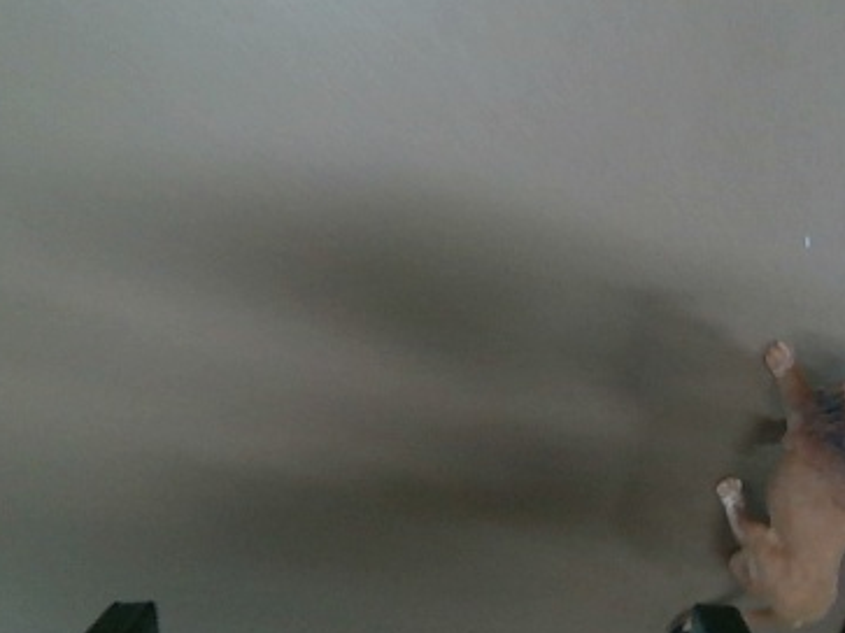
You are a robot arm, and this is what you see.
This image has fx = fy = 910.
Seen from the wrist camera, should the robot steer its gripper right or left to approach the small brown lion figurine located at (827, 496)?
right
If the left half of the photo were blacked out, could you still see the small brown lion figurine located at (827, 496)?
yes
